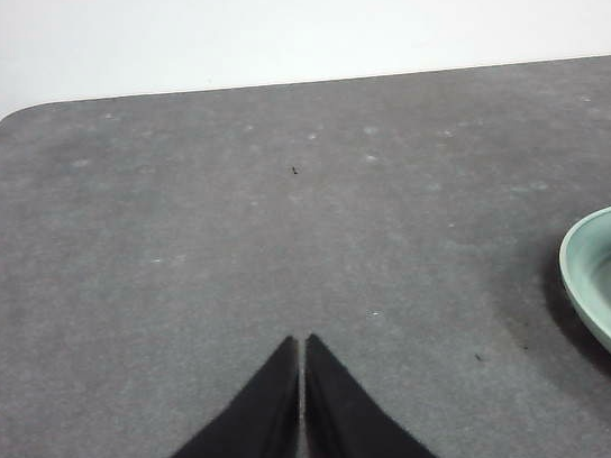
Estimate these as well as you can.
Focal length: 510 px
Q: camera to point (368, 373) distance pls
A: about 26.9 cm
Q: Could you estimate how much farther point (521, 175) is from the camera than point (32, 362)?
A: about 16.5 cm
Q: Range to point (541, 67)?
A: about 71.5 cm
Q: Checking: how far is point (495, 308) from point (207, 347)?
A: about 17.2 cm
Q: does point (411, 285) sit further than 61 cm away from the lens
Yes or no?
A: no
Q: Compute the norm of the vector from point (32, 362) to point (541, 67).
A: about 71.1 cm
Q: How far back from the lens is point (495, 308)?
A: about 30.8 cm
